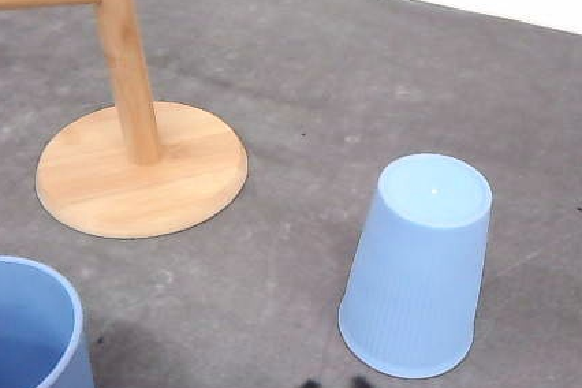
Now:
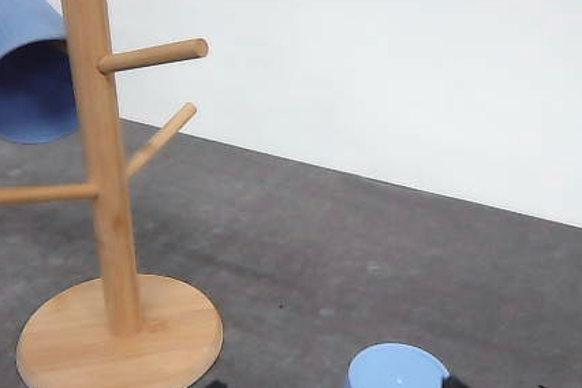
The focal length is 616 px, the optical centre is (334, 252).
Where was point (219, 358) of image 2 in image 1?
[244, 185]
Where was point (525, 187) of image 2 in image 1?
[571, 0]
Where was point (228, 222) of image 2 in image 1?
[243, 46]
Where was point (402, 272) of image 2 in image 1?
[433, 96]
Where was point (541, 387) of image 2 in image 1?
[580, 210]
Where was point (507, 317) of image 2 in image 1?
[546, 141]
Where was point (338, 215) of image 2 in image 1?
[362, 37]
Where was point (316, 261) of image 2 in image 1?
[339, 87]
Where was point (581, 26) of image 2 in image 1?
out of view
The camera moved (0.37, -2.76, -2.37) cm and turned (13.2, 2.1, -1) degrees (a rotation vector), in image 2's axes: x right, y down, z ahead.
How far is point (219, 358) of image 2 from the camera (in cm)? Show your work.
Same point in image 1: (244, 185)
Lens distortion: small
Without the rotation = (244, 185) rotated by (-13.2, -2.1, 1) degrees = (221, 326)
Parallax in y = 326 - 358 = -32 px
Pixels from centre = 326 - 252 = 74 px
Depth = (focal length * move down - pixels from centre * move ahead) / parallax = (616 * (-2.76) - 74 * (-2.37)) / (-32) = (-1700.16 - (-175.38)) / (-32) = -1524.78 / (-32) = 47.6 cm
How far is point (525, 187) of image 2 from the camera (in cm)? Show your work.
Same point in image 1: (571, 0)
Lens distortion: small
Without the rotation = (571, 0) rotated by (-13.2, -2.1, 1) degrees = (535, 160)
Parallax in y = 160 - 187 = -27 px
Pixels from centre = 160 - 252 = -92 px
Depth = (focal length * move down - pixels from centre * move ahead) / parallax = (616 * (-2.76) - (-92) * (-2.37)) / (-27) = (-1700.16 - 218.04) / (-27) = -1918.2 / (-27) = 71.0 cm
